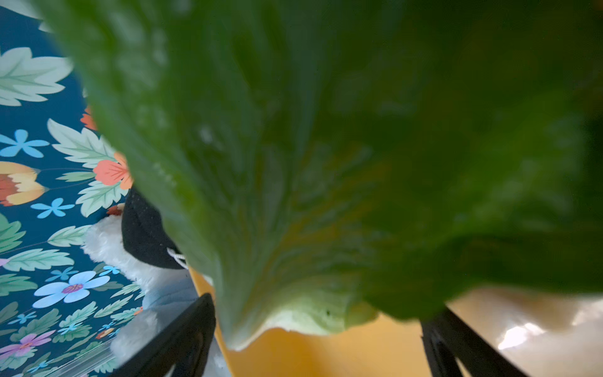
Seen from the camera, pixel [61, 58] lies at a depth of 16.8 cm.
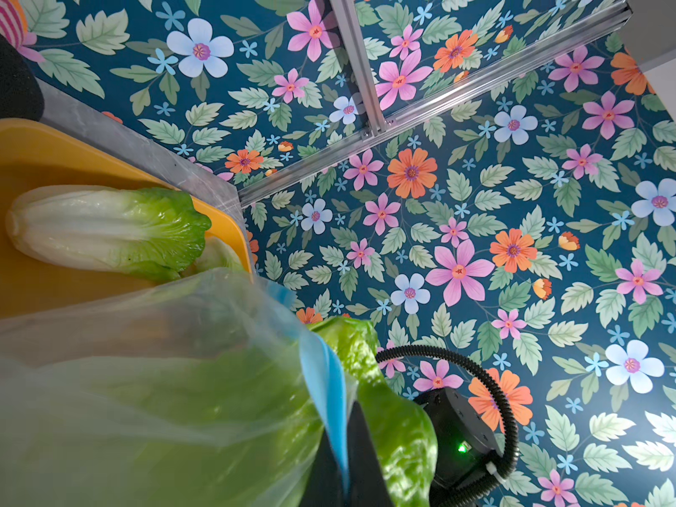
Seen from the camera, pixel [241, 168] lies at a depth of 70.5 cm.
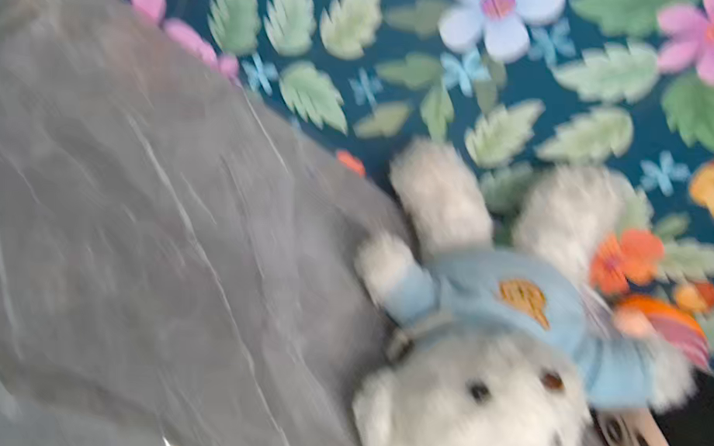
Seen from the camera, pixel [497, 126] lies at a depth of 49.8 cm.
